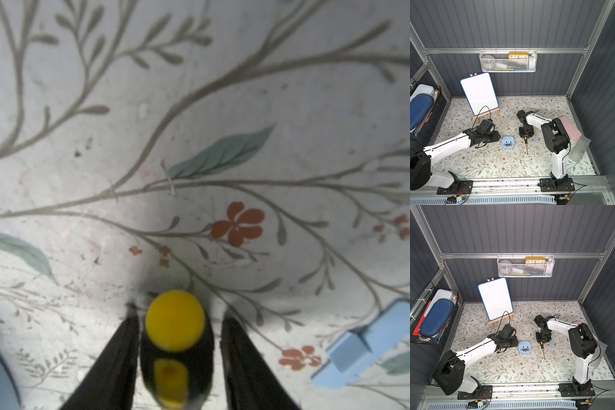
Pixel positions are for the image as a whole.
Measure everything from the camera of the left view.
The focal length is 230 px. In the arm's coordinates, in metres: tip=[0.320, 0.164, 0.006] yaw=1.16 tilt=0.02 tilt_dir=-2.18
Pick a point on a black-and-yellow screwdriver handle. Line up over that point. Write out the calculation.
Black-and-yellow screwdriver handle: at (175, 320)
Going straight down, the gripper lands at: (184, 332)
Offset right in the picture ≈ -0.002 m
Offset up in the picture ≈ 0.021 m
Picture right, in the arm's axes = (cos(yaw), sin(yaw)) = (cos(1.16), sin(1.16)) = (0.399, 0.917)
Picture up, in the arm's axes = (-sin(yaw), cos(yaw)) = (-0.917, 0.399)
Move = offset right × picture right + offset up × picture up = -0.002 × (0.399, 0.917) + 0.021 × (-0.917, 0.399) = (-0.020, 0.007) m
Goal = tip + move = (0.320, 0.164) + (-0.020, 0.007) = (0.300, 0.171) m
Length of the move = √((-0.020)² + 0.007²) = 0.021 m
Lined up before moving (within 0.02 m)? 0.021 ≥ 0.02, so no
